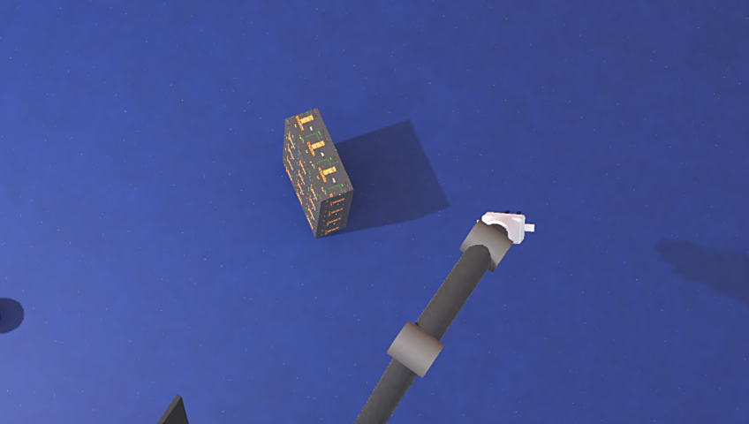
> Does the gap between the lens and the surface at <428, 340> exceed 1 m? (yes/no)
Yes
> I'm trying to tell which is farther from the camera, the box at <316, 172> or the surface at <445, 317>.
box at <316, 172>
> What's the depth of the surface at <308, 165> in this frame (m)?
2.17
